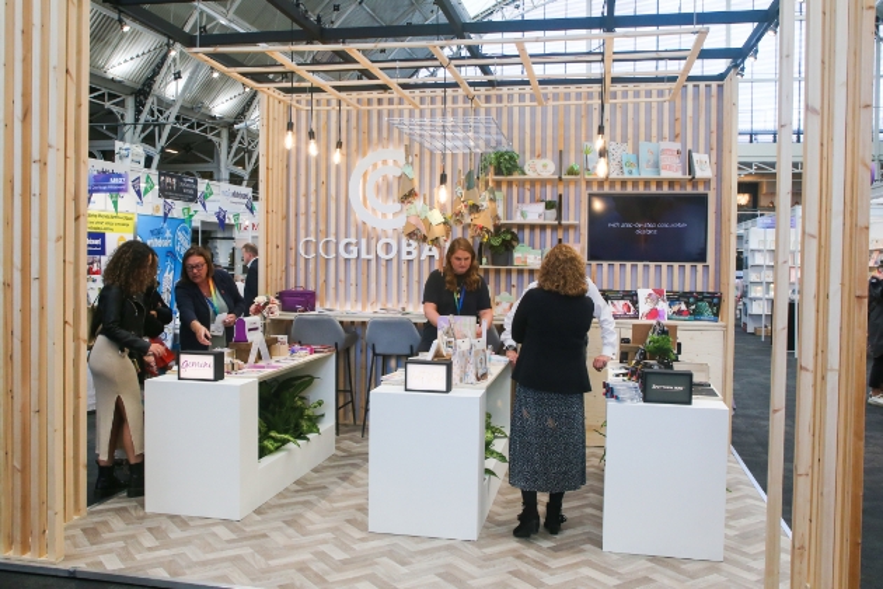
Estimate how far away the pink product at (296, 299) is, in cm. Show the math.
Edge pixels: (277, 298), (315, 298)
Actual size ≈ 33.5 cm
Apparent size = 315 - 277 = 38 px
Focal length ≈ 790 px
Depth = focal length × actual size / apparent size = 790 × 33.5 / 38 = 696.4 cm
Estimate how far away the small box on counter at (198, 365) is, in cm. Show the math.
Edge pixels: (178, 364), (224, 364)
Actual size ≈ 26.0 cm
Apparent size = 224 - 178 = 46 px
Depth = focal length × actual size / apparent size = 790 × 26.0 / 46 = 446.5 cm
